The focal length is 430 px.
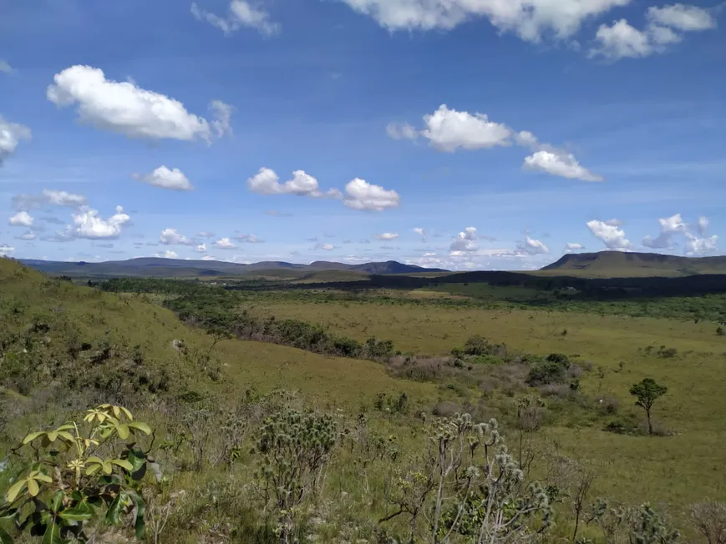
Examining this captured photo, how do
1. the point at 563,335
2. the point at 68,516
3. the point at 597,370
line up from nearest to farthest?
the point at 68,516, the point at 597,370, the point at 563,335

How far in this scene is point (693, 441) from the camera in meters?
22.3

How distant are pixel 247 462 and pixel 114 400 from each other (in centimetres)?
812

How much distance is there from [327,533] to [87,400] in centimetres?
1035

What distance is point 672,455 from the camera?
808 inches

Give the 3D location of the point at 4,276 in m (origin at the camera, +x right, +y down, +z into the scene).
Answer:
(-21.41, 0.30, 25.90)

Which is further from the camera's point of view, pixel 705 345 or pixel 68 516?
pixel 705 345

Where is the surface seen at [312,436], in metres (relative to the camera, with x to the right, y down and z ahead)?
(-0.57, 1.86, 4.86)

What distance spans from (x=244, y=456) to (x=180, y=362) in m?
19.2

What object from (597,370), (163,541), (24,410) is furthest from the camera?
(597,370)

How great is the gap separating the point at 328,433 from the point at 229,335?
1558 inches

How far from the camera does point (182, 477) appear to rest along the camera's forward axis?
643 cm

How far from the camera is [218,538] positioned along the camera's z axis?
14.9 feet

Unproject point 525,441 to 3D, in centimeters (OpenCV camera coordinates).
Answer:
(760, 798, 2026)

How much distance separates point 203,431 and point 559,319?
65.7m

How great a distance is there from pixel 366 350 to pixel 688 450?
28.1 metres

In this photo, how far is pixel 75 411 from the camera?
30.7 feet

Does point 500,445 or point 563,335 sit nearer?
point 500,445

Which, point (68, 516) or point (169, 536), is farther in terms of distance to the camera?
point (169, 536)

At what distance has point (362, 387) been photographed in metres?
30.8

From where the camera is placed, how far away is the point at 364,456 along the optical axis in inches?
394

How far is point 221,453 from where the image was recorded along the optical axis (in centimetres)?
789

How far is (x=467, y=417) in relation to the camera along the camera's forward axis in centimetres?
389
